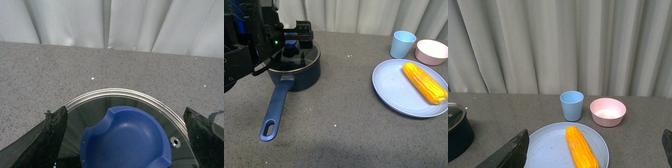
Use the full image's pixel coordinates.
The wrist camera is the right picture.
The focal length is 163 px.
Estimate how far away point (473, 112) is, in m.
0.60
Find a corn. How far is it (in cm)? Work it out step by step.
Position in the image: (582, 152)
Edges: (572, 157), (590, 148)
Size in the image = sqrt((590 - 572)^2 + (157 - 148)^2) = 20 px
Real size ≈ 5.0 cm
Depth = focal length * real size / size in the image = 163 * 5.0 / 20 = 40.8 cm
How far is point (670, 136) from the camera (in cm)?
9.2
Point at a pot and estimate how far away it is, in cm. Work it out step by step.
Position in the image: (458, 136)
Edges: (461, 106), (461, 154)
Size in the image = 154 - 106 = 48 px
Real size ≈ 13.3 cm
Depth = focal length * real size / size in the image = 163 * 13.3 / 48 = 45.2 cm
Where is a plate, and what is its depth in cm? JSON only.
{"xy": [546, 160], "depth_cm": 41.1}
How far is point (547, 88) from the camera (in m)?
0.70
